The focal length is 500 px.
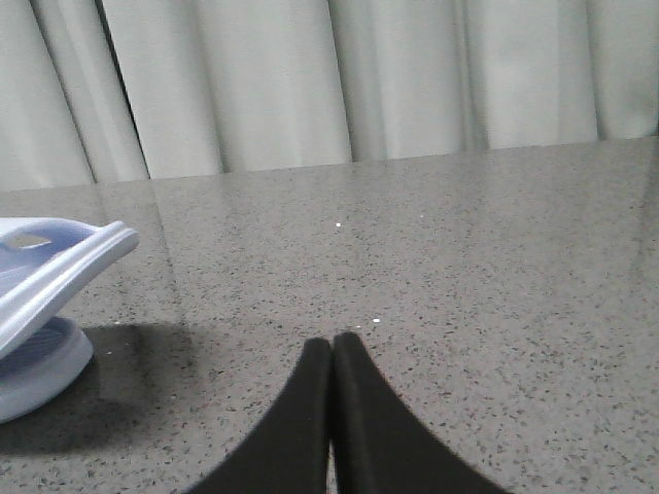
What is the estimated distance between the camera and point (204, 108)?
0.63 m

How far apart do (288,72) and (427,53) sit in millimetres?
164

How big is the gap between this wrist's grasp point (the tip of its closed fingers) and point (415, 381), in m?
0.14

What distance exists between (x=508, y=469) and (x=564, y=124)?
1.673ft

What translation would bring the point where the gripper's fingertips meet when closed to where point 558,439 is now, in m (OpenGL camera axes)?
(0.090, -0.050, -0.088)

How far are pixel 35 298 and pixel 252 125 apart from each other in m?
0.49

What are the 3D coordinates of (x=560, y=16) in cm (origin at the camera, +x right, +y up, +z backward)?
(24.9, 24.1, -55.7)

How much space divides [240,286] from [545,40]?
448 mm

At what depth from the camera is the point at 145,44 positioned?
1.955 ft

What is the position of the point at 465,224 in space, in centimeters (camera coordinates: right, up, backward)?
(11.0, 1.0, -41.7)

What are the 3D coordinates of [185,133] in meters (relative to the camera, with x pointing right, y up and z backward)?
(-0.185, 0.130, -0.636)

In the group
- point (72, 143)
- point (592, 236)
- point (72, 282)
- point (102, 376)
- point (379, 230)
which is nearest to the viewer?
point (72, 282)

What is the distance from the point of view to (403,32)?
57.6cm

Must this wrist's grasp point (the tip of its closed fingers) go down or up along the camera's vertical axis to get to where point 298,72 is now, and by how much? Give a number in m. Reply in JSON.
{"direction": "up", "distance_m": 0.226}

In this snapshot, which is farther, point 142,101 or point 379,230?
point 142,101

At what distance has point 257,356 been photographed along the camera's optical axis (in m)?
0.28

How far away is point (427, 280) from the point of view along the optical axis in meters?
0.34

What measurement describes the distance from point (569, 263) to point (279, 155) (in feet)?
1.34

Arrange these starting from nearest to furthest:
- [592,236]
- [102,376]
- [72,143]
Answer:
[102,376] → [592,236] → [72,143]

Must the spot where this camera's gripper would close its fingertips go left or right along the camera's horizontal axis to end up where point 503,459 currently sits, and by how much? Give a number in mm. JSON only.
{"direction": "right", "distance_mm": 66}

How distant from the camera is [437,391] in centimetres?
23.8

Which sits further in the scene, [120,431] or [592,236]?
[592,236]

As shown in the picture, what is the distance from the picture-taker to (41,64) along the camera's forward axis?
624 millimetres

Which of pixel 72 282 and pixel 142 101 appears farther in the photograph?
pixel 142 101

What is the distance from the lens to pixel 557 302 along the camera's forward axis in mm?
297

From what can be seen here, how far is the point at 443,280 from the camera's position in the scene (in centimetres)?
33.5

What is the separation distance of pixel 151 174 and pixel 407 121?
33.6 cm
